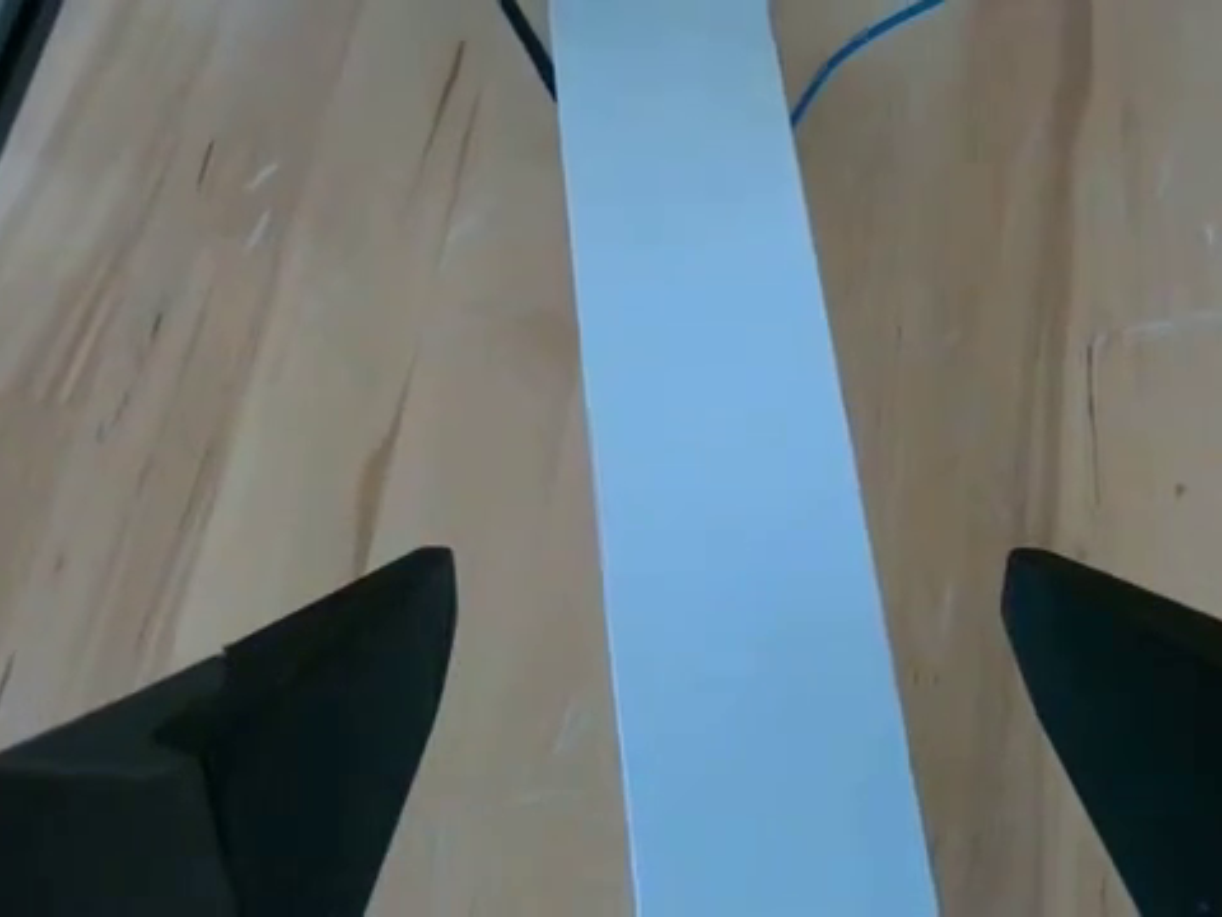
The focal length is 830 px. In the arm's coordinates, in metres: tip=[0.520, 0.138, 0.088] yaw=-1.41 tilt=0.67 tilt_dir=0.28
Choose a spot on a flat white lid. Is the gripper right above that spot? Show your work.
Flat white lid: at (726, 510)
Where the gripper would land: (745, 629)
Gap right in the image ≈ -0.004 m
Gap up in the image ≈ 0.022 m
Image right, in the arm's axes = (cos(yaw), sin(yaw)) = (cos(-1.41), sin(-1.41)) = (0.160, -0.987)
Image up, in the arm's axes = (-sin(yaw), cos(yaw)) = (0.987, 0.160)
Move = gap right · image right + gap up · image up = -0.004 · (0.160, -0.987) + 0.022 · (0.987, 0.160) = (0.021, 0.007) m
New position = tip + move = (0.520, 0.138) + (0.021, 0.007) = (0.541, 0.145) m
Length of the move = √(0.021² + 0.007²) = 0.022 m
Lined up (within 0.02 m)? 0.022 ≥ 0.02, so no
